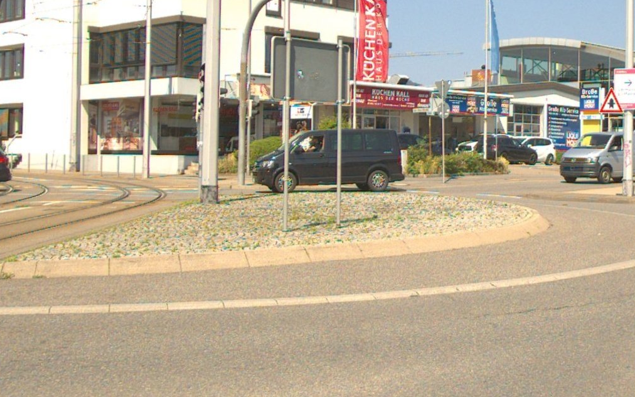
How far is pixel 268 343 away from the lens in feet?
25.0

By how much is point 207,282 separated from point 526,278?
336 centimetres

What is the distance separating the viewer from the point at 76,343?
7690 millimetres

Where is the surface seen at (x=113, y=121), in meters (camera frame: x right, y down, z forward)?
(-10.47, -3.83, 53.73)

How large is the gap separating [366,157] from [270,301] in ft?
76.8

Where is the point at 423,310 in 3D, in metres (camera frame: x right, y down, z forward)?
(0.95, 0.95, 9.07)

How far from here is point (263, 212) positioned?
19204mm

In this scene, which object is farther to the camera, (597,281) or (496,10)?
(496,10)

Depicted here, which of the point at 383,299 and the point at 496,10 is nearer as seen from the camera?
the point at 383,299

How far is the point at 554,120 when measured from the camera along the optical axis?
68.3m

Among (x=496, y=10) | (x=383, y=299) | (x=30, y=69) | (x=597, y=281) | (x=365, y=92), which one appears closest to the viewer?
(x=383, y=299)

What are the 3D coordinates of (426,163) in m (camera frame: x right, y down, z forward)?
(4.28, -1.31, 39.71)

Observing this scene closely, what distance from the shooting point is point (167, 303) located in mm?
9366

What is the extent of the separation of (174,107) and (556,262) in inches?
1683

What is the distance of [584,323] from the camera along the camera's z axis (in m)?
8.49

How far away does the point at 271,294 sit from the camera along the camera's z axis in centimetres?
995

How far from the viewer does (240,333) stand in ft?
26.4

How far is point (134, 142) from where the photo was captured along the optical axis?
2053 inches

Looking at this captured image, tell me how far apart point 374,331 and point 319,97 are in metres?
7.37

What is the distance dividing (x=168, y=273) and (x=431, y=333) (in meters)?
4.38

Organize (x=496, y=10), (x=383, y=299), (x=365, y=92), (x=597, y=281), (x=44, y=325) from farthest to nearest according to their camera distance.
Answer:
(x=365, y=92) > (x=496, y=10) > (x=597, y=281) > (x=383, y=299) > (x=44, y=325)

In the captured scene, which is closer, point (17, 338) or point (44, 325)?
point (17, 338)

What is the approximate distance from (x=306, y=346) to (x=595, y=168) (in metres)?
32.0
